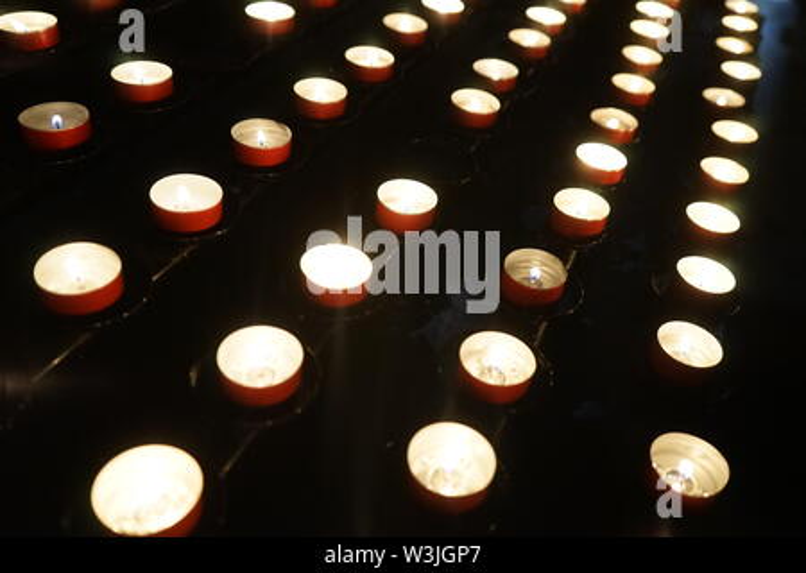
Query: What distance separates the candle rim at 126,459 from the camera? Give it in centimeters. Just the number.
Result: 28.5
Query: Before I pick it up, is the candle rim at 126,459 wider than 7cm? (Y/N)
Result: N
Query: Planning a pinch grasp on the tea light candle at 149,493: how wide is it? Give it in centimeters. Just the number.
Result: 3.9
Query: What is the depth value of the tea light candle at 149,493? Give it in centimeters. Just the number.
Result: 29.3
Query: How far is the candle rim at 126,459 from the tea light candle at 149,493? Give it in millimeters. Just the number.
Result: 16
